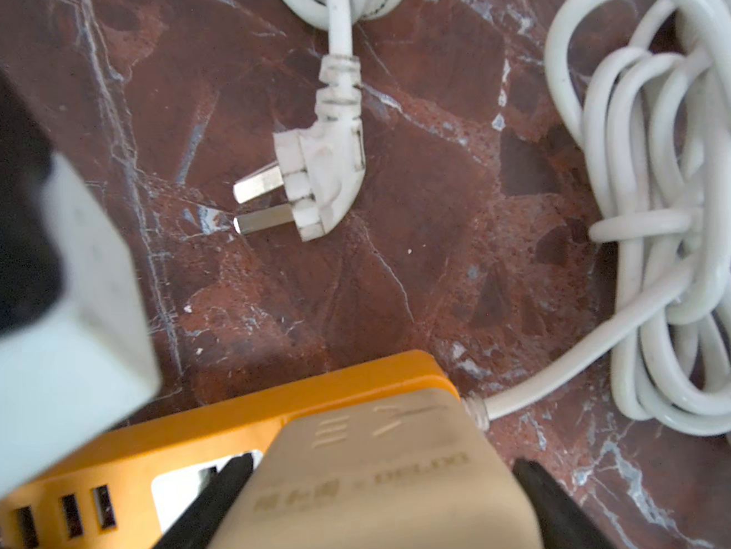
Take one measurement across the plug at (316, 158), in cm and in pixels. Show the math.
Real size ~ 3.0 cm
Opposite edges: (279, 132), (359, 188)
Size in the image = sqrt((359 - 279)**2 + (188 - 132)**2) = 98 px
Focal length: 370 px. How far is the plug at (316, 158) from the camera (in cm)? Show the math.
Distance = focal length * real size / size in the image = 370 * 3.0 / 98 = 11.3 cm
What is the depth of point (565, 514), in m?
0.07
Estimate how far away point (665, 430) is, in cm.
16.1
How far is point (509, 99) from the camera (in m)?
0.16
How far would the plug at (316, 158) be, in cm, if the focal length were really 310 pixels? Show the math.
Distance = focal length * real size / size in the image = 310 * 3.0 / 98 = 9.5 cm
